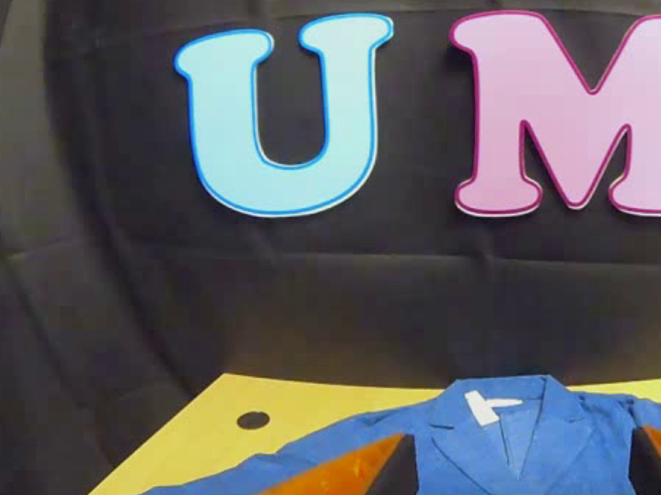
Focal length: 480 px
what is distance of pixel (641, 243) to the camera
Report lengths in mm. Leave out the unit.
592
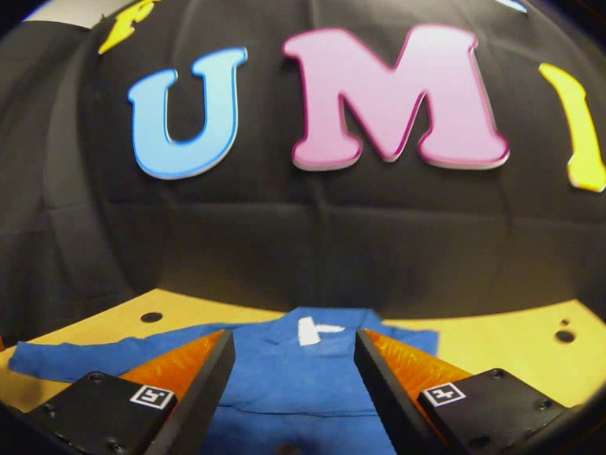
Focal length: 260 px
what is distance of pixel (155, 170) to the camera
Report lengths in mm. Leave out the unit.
472
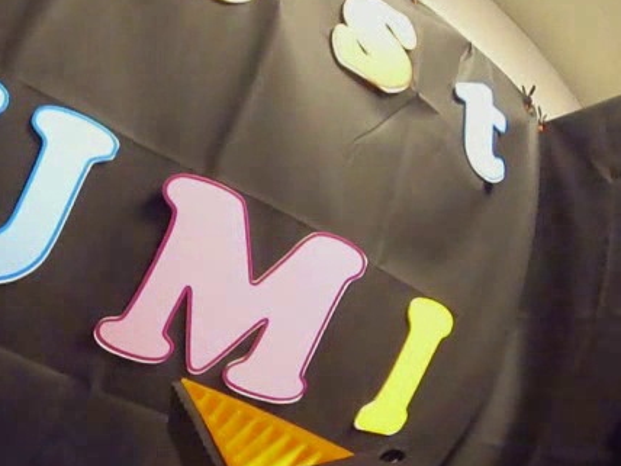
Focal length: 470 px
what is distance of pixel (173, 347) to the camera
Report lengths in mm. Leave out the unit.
626
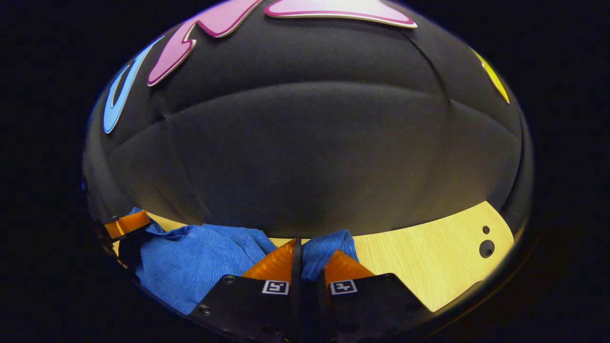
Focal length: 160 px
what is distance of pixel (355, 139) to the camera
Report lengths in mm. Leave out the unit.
131
